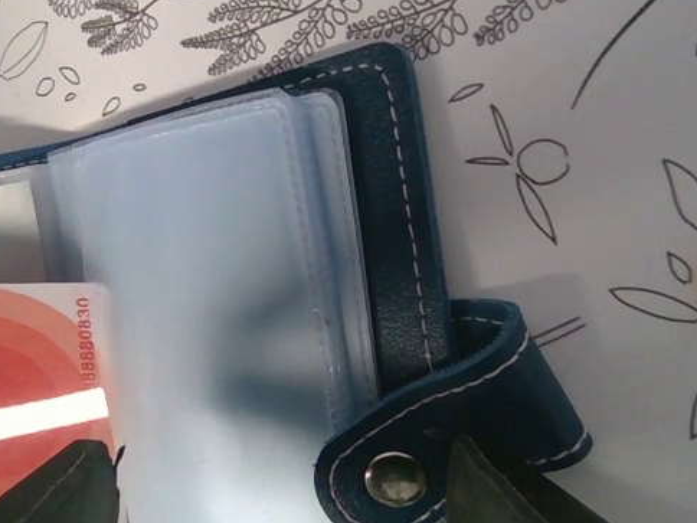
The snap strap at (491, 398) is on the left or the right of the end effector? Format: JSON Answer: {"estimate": "right"}
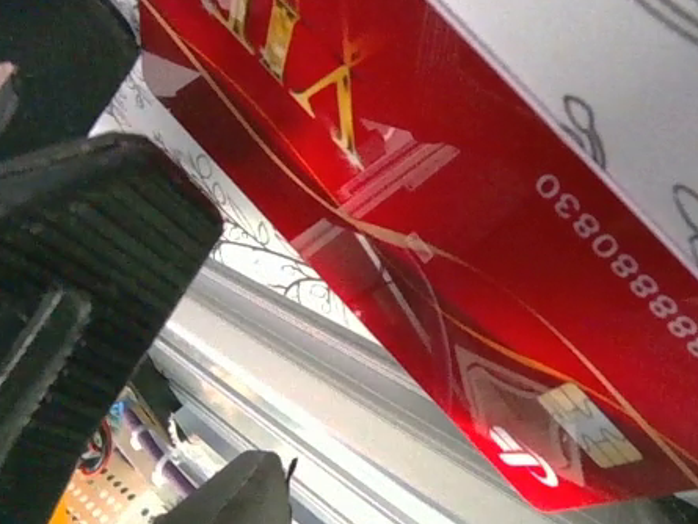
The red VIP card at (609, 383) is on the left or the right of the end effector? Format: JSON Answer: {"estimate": "right"}
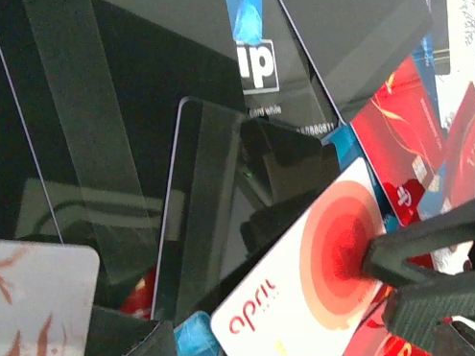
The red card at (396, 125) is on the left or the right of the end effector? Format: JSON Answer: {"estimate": "right"}
